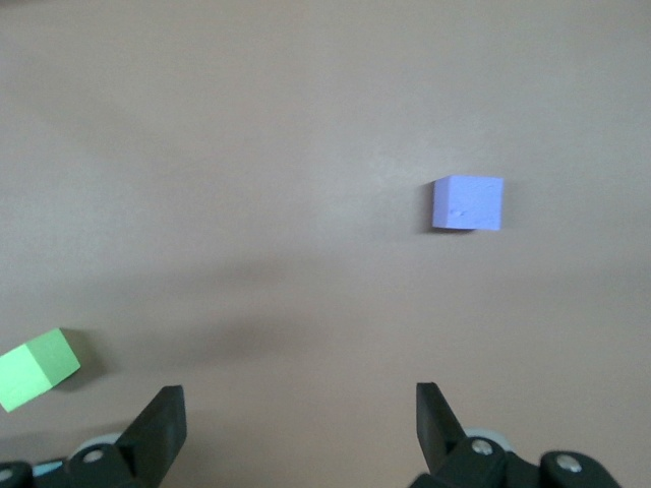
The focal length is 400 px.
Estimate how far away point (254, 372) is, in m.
0.51
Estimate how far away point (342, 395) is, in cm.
51.3
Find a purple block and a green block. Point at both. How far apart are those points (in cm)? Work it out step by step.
Purple block: pixel (466, 200), depth ~ 43.9 cm
Green block: pixel (33, 368), depth ~ 44.2 cm
Gap in the image plane ~ 52.5 cm
Depth gap = 44.2 - 43.9 = 0.3 cm
Straight-line distance = sqrt(gap in the image plane**2 + depth gap**2) = sqrt(52.5**2 + 0.3**2) = 52.5 cm
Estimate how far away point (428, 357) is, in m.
0.51
